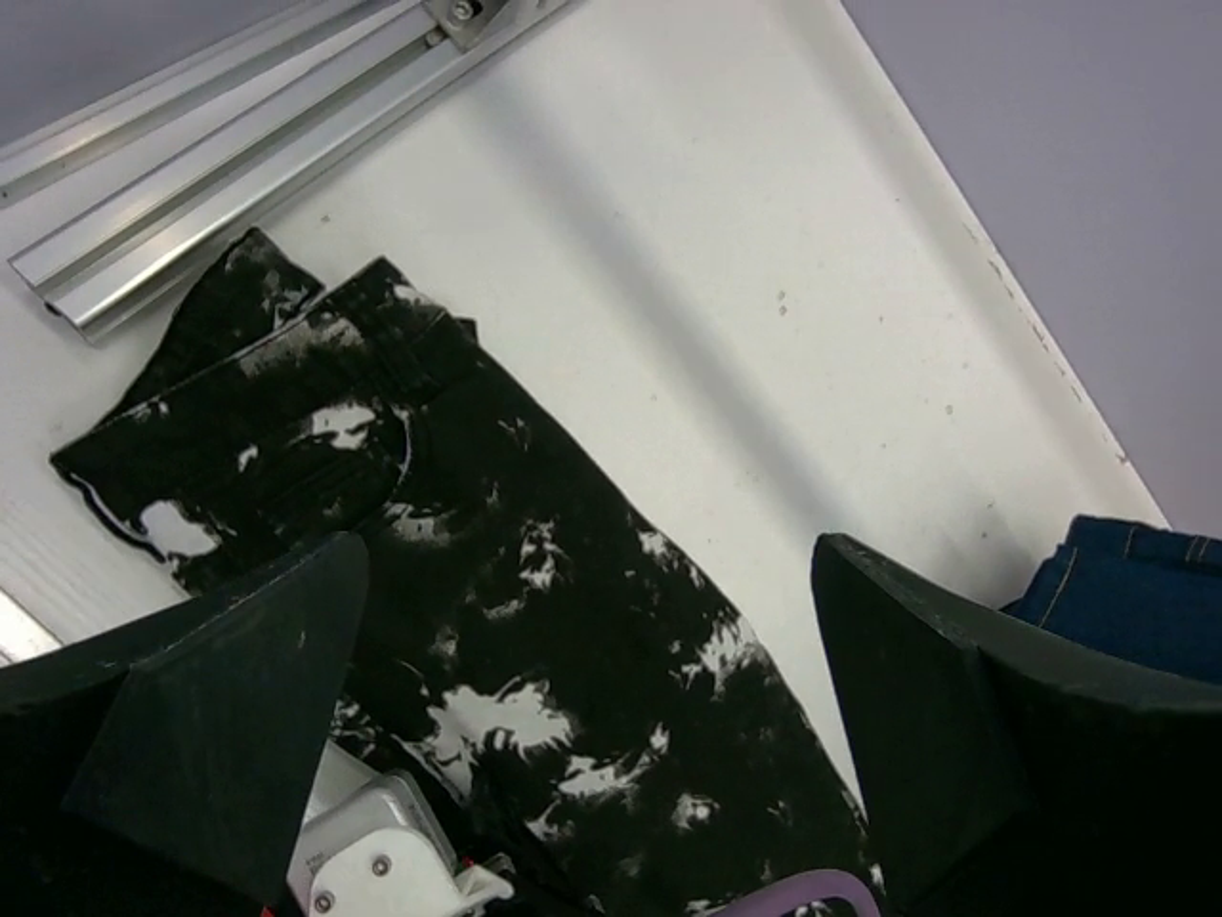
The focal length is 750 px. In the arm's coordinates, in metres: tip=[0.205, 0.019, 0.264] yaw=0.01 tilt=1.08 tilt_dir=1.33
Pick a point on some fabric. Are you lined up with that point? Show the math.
Fabric: pixel (613, 730)
Spot straight below the gripper: (407, 564)
Offset right in the image ~ 0.114 m
Offset up in the image ~ -0.089 m
Image right, in the arm's axes = (cos(yaw), sin(yaw)) = (cos(0.01), sin(0.01)) = (1.000, 0.010)
Image up, in the arm's axes = (-sin(yaw), cos(yaw)) = (-0.010, 1.000)
Move = offset right * image right + offset up * image up = 0.114 * (1.000, 0.010) + (-0.089) * (-0.010, 1.000) = (0.115, -0.088) m
Target = tip + move = (0.205, 0.019) + (0.115, -0.088) = (0.320, -0.069) m
Distance to move = sqrt(0.115**2 + (-0.088)**2) = 0.145 m
Lined up (within 0.02 m)? 0.145 >= 0.02, so no
